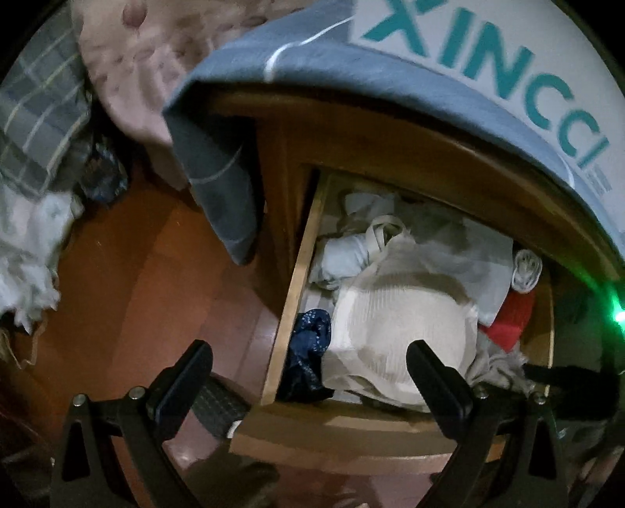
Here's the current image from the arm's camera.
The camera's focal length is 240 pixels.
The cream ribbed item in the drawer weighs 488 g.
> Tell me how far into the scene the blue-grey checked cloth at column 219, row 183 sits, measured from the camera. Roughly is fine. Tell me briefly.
148 mm from the camera.
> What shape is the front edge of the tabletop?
It is curved.
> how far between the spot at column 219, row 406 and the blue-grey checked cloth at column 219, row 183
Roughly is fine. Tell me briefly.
They're about 403 mm apart.
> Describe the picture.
A gripper reaches toward an open wooden drawer full of fabric items, under a tabletop covered with blue-grey cloth, with more fabrics off to the left.
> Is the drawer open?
Yes, it is open.
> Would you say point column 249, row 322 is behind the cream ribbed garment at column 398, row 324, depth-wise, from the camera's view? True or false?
true
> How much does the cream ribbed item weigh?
It weighs 488 g.
